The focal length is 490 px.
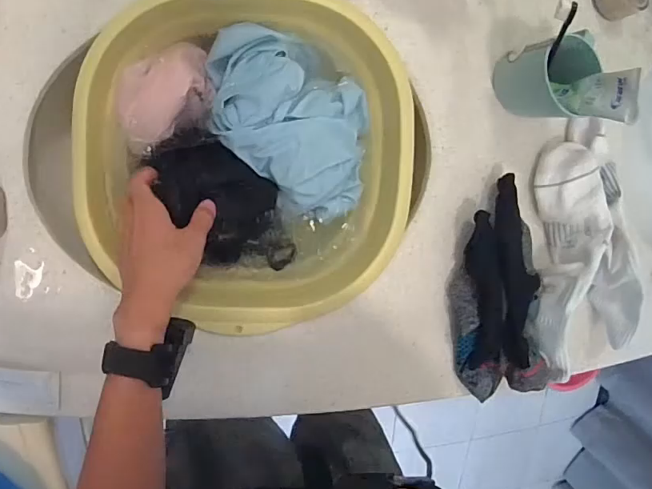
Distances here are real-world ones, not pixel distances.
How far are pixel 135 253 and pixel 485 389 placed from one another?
41.9 centimetres

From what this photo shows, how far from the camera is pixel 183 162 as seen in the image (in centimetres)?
47.5

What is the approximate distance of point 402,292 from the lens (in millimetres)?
528

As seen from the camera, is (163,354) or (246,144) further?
(246,144)

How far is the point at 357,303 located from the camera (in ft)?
1.710

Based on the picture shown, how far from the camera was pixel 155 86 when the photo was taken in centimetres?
46.5

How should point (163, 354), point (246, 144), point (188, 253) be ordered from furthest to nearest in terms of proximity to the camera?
point (246, 144), point (188, 253), point (163, 354)

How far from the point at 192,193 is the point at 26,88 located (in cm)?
20.9

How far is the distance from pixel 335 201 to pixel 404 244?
88 mm

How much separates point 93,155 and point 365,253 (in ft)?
0.984

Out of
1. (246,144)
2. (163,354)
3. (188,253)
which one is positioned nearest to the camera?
(163,354)

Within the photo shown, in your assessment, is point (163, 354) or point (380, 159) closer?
point (163, 354)

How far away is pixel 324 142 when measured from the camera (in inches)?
19.66

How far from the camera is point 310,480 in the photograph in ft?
1.760

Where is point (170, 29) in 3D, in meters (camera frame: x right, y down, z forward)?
(-0.156, -0.229, 0.465)

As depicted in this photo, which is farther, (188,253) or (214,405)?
(214,405)

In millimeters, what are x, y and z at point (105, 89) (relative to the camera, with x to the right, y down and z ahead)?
(-219, -160, 446)

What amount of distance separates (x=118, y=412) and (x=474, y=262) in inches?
14.95

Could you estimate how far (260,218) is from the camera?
0.527 meters

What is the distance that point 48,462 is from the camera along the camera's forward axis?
49.5cm

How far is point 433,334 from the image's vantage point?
0.547 m

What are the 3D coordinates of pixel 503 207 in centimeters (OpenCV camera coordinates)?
(19.1, -3.9, 50.1)

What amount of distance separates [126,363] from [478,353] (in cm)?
38.2
